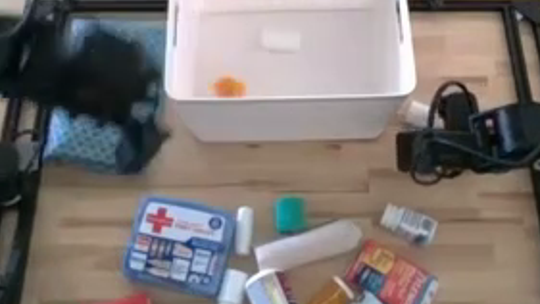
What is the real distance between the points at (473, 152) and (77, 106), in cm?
50.7
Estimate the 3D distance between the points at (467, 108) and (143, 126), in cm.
50.1
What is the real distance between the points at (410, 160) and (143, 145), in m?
0.435
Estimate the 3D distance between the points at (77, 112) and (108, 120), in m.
0.043
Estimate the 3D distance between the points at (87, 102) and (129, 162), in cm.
7.9
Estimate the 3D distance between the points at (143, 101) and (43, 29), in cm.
20.3
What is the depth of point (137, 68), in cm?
67.5
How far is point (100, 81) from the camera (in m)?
0.585
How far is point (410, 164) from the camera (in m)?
0.921
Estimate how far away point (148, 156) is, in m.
0.674
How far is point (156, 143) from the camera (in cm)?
67.5
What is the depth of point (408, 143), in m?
0.921
